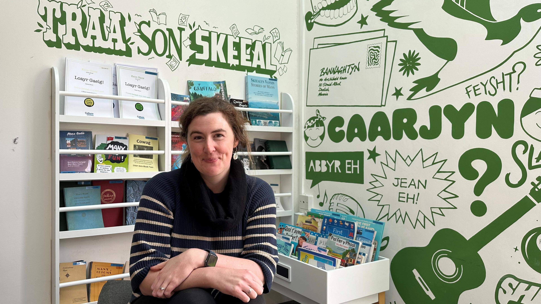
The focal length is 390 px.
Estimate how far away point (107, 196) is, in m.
2.219
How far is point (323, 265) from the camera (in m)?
2.129
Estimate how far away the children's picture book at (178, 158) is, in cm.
241.2
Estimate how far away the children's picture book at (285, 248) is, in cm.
238.1
